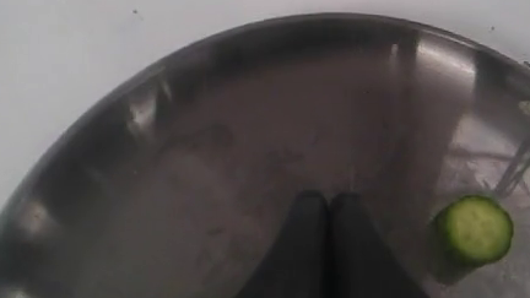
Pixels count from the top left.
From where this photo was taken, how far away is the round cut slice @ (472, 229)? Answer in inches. 8.5 in
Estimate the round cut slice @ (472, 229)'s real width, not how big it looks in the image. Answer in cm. 2.8 cm
